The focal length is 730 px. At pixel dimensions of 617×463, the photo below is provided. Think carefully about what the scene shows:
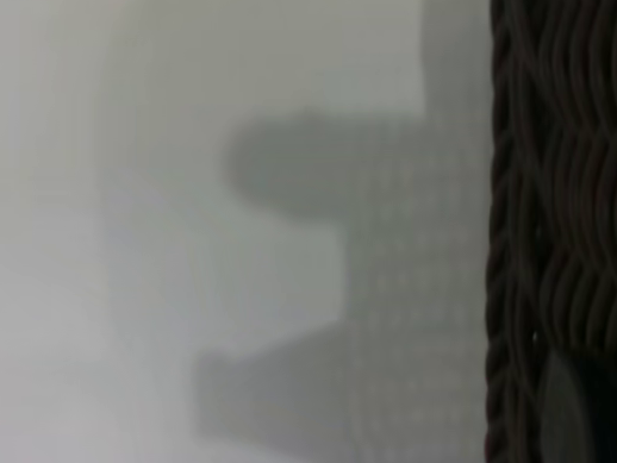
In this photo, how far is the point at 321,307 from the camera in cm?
22.7

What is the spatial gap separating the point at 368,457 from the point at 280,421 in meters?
0.03

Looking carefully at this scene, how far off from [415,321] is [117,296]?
94 millimetres

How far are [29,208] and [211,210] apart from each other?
5.7cm

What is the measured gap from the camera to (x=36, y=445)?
239mm

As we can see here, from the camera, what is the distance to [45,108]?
23.6 centimetres

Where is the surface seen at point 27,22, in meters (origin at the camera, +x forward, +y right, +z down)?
(0.236, -0.088, -0.066)

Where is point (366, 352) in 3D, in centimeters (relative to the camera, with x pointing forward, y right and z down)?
(22.6, 1.8, 3.8)

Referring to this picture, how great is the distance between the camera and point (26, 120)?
237mm

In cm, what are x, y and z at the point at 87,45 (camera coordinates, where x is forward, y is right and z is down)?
(23.4, -6.9, -5.8)

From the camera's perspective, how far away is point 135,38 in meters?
0.23

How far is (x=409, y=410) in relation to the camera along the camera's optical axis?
0.739 ft

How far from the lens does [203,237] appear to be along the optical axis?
0.23m

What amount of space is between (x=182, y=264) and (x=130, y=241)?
18mm

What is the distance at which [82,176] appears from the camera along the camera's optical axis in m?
0.23

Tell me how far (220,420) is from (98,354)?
0.146 ft

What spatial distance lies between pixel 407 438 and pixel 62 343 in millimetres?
113

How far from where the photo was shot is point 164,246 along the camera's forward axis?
0.23 meters
